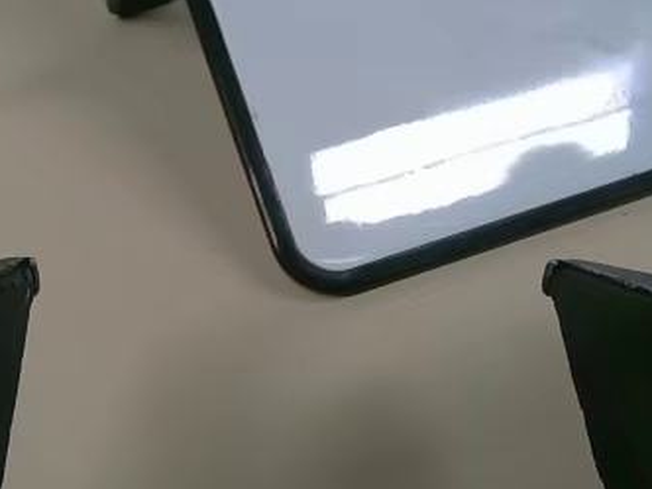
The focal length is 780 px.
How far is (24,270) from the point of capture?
97mm

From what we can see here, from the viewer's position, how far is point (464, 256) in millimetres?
183

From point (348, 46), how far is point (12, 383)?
0.121 meters

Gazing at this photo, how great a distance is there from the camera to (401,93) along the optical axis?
18.3cm

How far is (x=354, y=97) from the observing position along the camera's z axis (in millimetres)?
181

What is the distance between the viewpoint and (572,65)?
19.1 centimetres

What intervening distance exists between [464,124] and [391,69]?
0.84 inches

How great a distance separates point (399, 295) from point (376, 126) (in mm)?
39

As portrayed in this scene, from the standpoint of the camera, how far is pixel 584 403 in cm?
9.9

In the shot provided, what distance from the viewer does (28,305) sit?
0.098 m

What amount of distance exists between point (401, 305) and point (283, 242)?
0.031 meters

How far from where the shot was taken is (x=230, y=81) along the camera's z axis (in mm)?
179

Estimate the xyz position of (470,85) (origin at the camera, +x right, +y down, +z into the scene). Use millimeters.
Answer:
(34, -38, 186)

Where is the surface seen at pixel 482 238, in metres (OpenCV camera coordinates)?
(0.035, -0.001, 0.183)

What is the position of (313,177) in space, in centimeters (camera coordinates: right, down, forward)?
(-0.3, -1.5, 17.6)

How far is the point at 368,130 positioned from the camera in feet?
0.592
